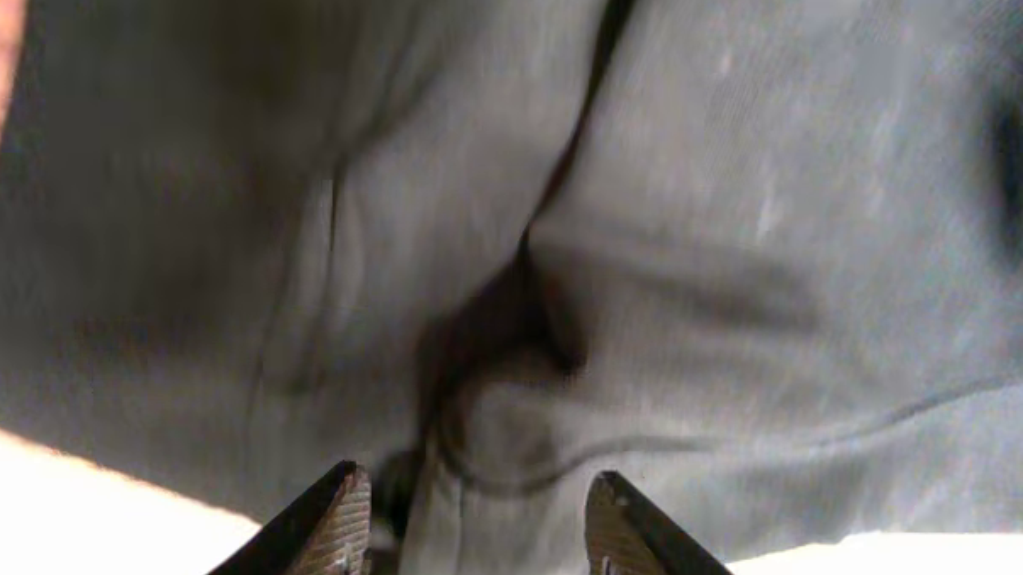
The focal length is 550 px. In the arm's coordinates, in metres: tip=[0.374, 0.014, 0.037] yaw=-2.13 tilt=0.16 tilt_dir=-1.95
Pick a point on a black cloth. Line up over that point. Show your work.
Black cloth: pixel (497, 413)
Going straight down, the gripper lands at: (452, 370)
Gap right in the picture ≈ 0.010 m
Gap up in the picture ≈ -0.010 m
Picture right, in the arm's axes = (cos(yaw), sin(yaw)) = (cos(-2.13), sin(-2.13)) = (-0.531, -0.848)
Picture up, in the arm's axes = (-sin(yaw), cos(yaw)) = (0.848, -0.531)
Move = gap right × picture right + gap up × picture up = 0.010 × (-0.531, -0.848) + (-0.010) × (0.848, -0.531) = (-0.014, -0.003) m
Goal = tip + move = (0.374, 0.014) + (-0.014, -0.003) = (0.360, 0.011) m
Length of the move = √((-0.014)² + (-0.003)²) = 0.014 m
Already lined up (within 0.02 m)? 0.014 < 0.02, so yes
